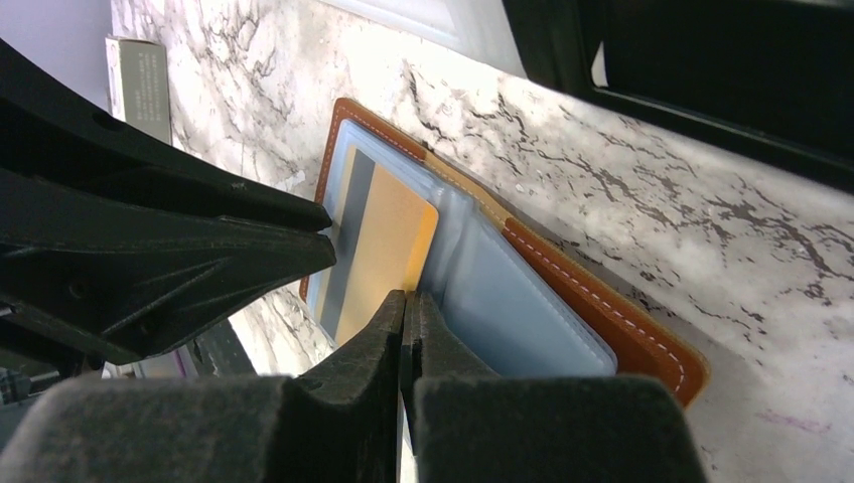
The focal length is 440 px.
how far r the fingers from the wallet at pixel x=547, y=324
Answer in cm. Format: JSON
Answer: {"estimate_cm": 5.1}
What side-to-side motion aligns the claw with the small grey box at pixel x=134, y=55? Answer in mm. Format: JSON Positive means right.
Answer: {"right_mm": -228}
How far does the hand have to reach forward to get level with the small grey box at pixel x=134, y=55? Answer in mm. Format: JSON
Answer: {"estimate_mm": 260}
